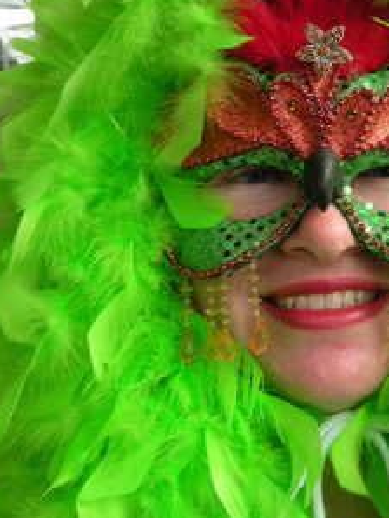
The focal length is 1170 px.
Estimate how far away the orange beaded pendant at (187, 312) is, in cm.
55.8
